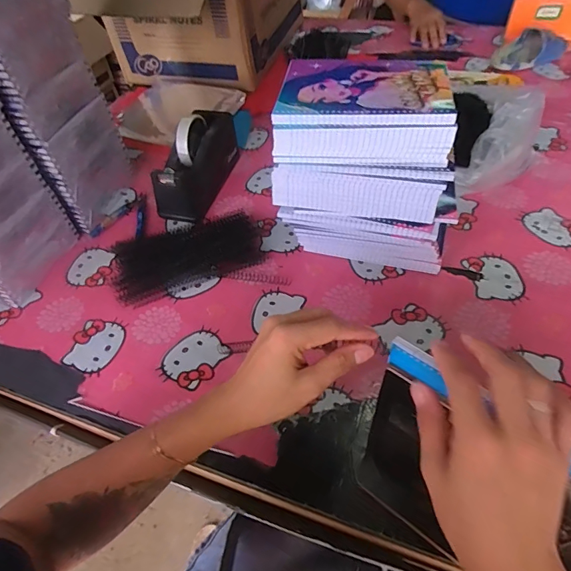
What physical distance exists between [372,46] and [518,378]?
109.2cm

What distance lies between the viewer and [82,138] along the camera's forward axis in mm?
680

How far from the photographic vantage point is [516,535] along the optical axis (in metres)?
0.247

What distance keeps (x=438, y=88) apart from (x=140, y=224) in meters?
0.496

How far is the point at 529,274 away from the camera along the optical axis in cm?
60.4

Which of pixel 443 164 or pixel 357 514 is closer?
pixel 357 514

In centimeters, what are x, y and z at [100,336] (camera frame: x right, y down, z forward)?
(-25.7, 7.1, 59.5)

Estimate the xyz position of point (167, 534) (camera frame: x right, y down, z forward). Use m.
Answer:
(-0.350, 0.740, 1.263)

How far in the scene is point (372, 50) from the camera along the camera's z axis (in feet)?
3.672

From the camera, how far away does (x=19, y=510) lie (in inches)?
13.78

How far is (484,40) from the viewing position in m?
1.106

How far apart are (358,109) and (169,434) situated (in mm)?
389

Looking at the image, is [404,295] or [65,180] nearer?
[404,295]

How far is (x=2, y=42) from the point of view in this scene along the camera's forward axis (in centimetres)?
53.3

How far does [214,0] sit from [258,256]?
1.911ft

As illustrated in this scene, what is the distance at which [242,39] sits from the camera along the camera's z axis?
3.095 feet

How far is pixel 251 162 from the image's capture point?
0.890m

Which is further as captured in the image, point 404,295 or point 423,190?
point 404,295

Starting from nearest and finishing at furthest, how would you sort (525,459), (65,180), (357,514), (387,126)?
(525,459) < (357,514) < (387,126) < (65,180)

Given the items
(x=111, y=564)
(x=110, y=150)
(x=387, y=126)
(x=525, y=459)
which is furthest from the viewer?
(x=111, y=564)

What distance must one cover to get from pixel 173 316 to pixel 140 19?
785mm

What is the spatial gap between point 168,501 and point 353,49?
136.9cm

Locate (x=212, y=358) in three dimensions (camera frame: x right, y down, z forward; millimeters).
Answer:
(-95, 95, 556)
